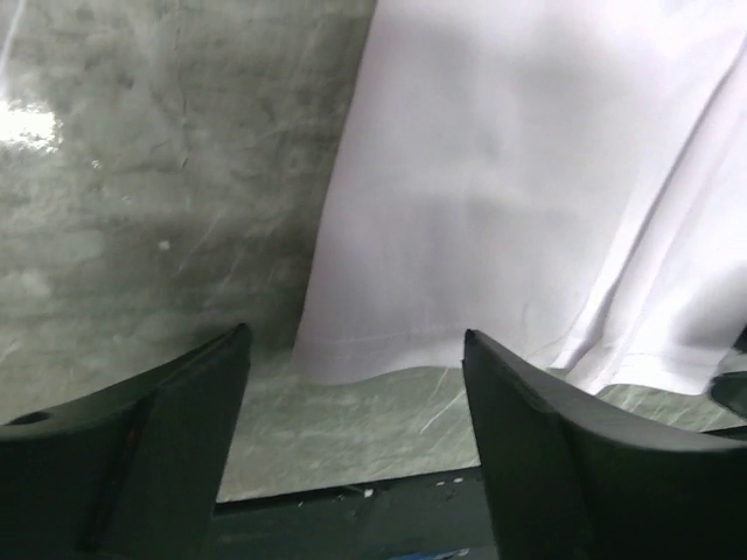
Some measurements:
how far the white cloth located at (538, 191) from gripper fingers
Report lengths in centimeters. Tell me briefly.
Roughly 8.3 centimetres.
